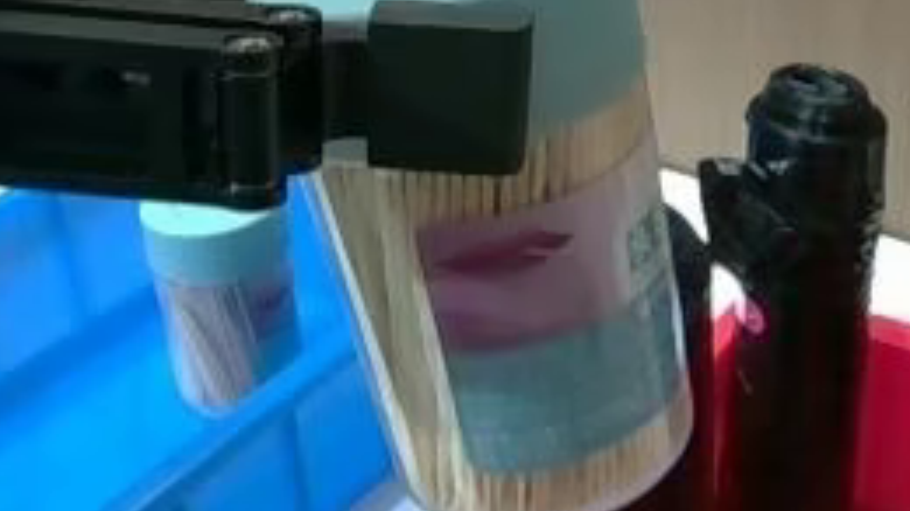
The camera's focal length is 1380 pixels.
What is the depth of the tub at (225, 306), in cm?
47.8
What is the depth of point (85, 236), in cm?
54.2
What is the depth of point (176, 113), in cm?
14.2
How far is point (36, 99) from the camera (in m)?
0.14
